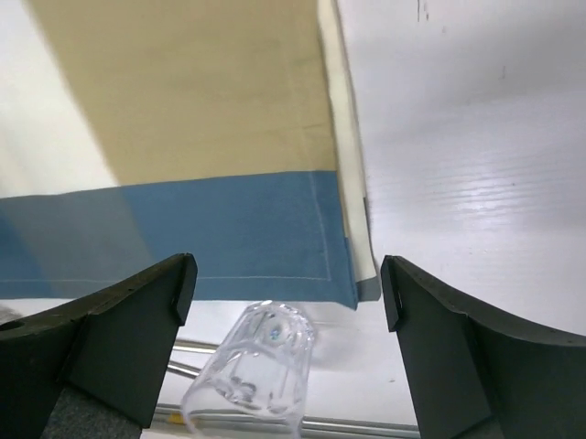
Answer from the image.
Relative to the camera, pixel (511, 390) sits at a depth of 0.06 m.
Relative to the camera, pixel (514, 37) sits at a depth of 0.17 m.
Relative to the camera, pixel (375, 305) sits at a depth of 0.27 m.
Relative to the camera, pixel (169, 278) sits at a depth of 0.13 m.
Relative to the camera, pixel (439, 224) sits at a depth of 0.23 m.
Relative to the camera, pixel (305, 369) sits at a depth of 0.27 m.
